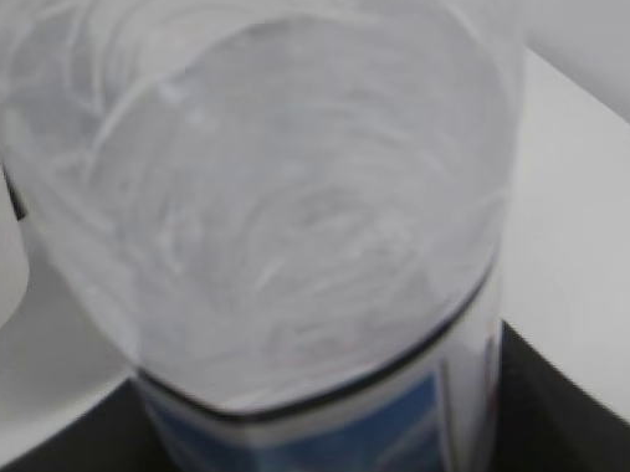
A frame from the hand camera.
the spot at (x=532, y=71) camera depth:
40.8 cm.
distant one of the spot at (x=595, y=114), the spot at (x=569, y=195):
The spot at (x=595, y=114).
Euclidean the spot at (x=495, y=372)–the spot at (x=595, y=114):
34.9 cm.
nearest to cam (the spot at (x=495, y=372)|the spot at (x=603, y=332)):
The spot at (x=495, y=372).
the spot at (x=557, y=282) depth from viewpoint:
28.8 cm.
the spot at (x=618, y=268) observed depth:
30.2 cm.
